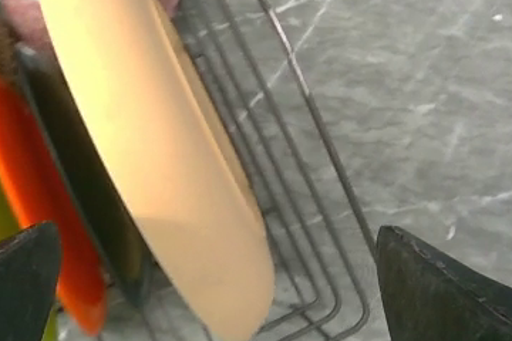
Which side edge of the frame is the tan plate @ (155, 128) closest to: left or right?
left
Which half of a non-mirrored copy of this photo contains the part of the tan plate @ (155, 128), right or left?
left
